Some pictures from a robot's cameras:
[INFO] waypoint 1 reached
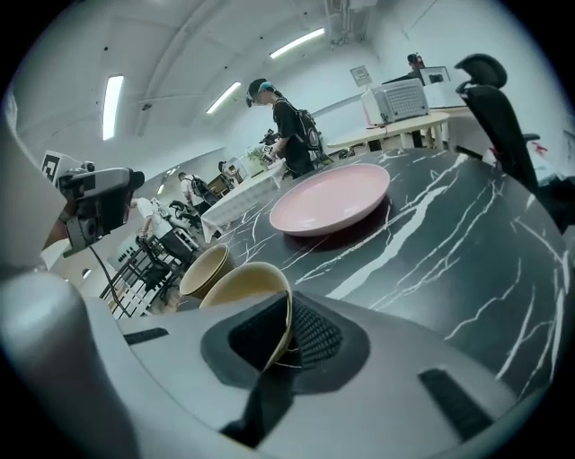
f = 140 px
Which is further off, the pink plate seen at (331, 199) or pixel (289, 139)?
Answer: pixel (289, 139)
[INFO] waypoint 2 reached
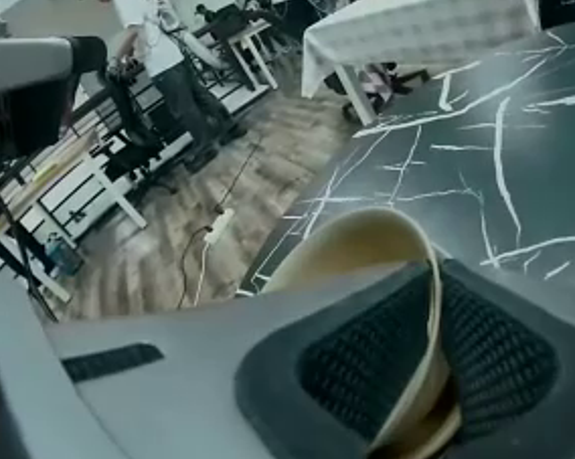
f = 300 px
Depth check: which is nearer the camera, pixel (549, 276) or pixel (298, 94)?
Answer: pixel (549, 276)
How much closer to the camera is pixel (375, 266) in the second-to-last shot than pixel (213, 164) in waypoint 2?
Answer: 268.4cm
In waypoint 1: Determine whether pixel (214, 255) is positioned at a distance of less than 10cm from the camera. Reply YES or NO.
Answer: NO
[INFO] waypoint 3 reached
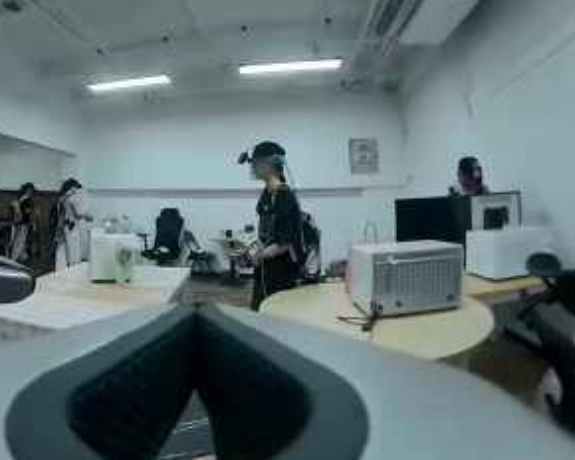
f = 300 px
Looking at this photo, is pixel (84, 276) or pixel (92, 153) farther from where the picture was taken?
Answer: pixel (92, 153)
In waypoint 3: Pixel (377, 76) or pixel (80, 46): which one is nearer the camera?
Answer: pixel (80, 46)
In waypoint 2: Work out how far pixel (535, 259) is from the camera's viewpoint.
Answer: about 15.0cm
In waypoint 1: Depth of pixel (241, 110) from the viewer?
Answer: about 357.4cm
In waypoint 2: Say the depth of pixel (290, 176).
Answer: about 192.9cm
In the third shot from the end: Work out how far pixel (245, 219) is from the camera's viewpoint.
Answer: about 49.6cm
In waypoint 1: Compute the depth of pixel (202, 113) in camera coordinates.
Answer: about 309.5cm
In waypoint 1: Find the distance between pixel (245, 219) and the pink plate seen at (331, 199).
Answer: about 33.7cm
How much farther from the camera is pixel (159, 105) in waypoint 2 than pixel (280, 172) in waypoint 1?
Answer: 228.0cm
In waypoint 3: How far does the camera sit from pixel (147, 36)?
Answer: about 303.3cm
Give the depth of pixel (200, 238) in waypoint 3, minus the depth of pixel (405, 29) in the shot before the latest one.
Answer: 410.8cm
